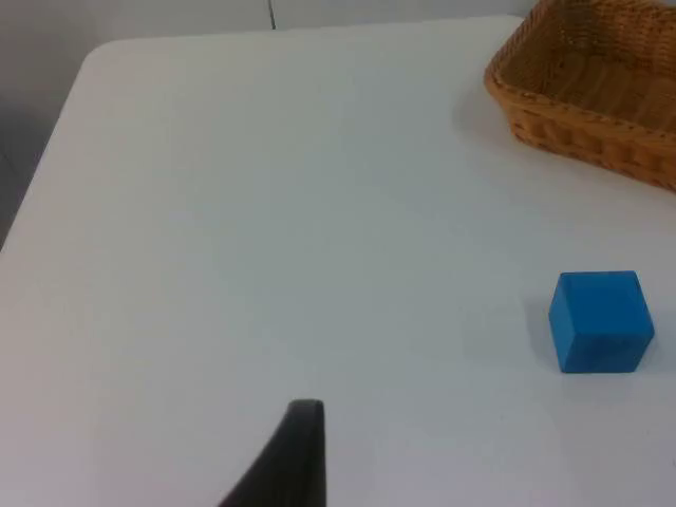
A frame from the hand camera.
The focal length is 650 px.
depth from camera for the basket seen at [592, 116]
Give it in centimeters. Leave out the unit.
51.3
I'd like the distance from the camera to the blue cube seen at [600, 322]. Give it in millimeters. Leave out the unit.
408
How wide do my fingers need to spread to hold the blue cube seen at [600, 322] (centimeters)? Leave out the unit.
6.8
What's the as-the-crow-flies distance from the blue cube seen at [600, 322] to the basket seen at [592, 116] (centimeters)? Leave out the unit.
18.9
